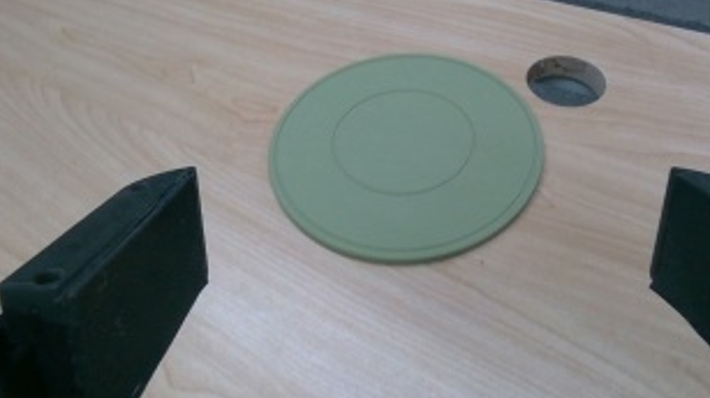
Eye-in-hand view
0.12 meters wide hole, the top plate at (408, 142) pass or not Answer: no
